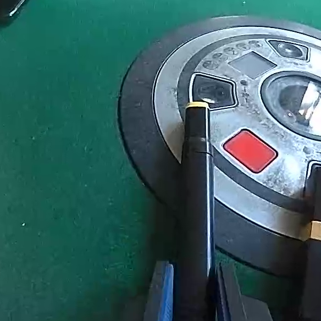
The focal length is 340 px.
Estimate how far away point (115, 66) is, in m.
0.20
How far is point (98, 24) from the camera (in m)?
0.24
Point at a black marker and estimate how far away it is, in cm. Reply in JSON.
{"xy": [194, 251], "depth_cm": 11.9}
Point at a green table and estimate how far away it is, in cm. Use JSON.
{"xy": [65, 119], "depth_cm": 17.6}
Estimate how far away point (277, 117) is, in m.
0.19
